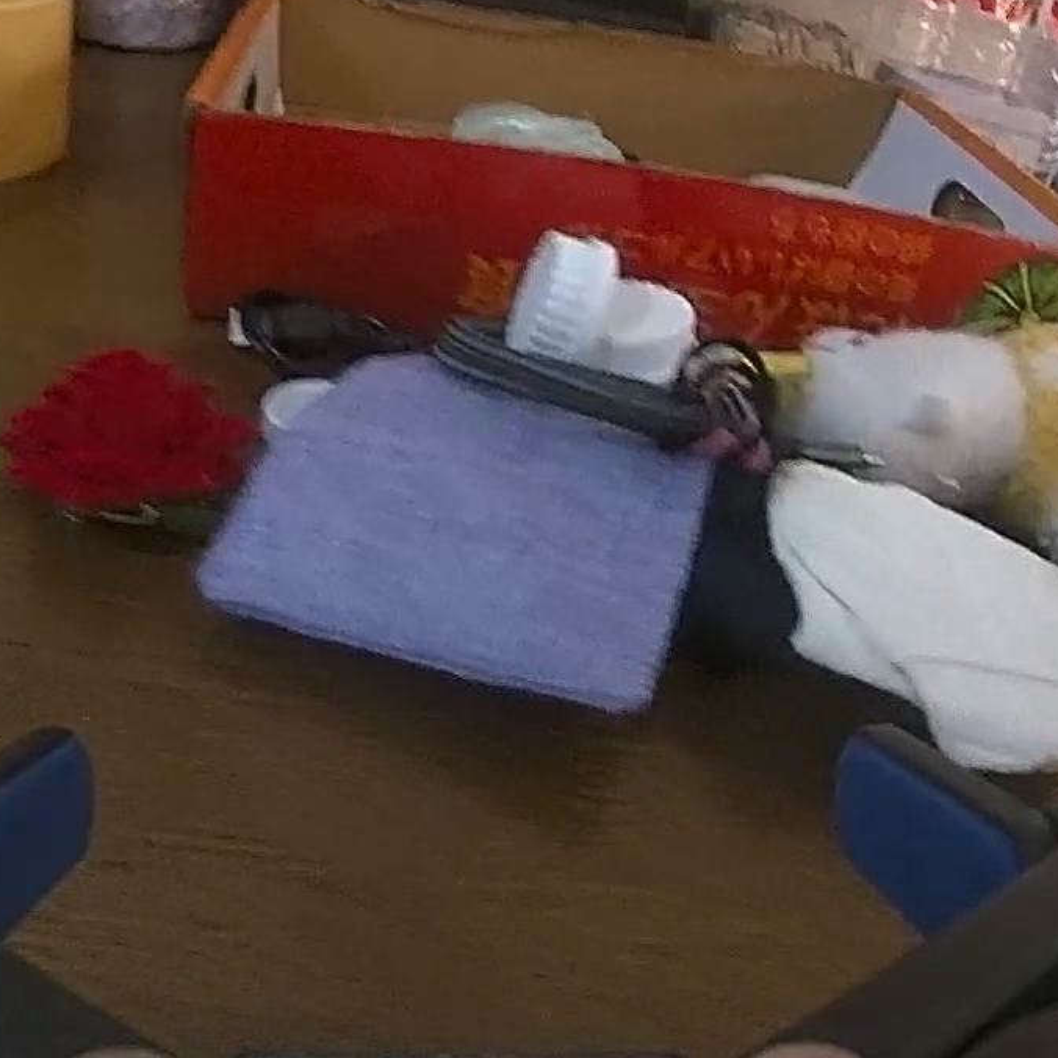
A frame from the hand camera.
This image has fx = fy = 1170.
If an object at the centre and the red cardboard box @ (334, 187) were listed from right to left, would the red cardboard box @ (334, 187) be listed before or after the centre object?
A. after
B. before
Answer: A
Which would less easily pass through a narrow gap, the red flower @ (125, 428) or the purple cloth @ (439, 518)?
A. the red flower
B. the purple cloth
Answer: B
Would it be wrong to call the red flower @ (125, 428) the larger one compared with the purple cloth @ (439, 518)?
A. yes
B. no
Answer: A
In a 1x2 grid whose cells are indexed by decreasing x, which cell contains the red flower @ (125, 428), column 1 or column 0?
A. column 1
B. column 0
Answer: A
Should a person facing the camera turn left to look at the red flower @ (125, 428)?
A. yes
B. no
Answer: B
